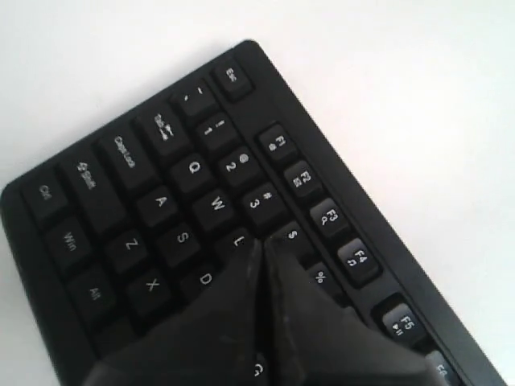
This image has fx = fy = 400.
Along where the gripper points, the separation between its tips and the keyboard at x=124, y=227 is two inches.
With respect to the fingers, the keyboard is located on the left.
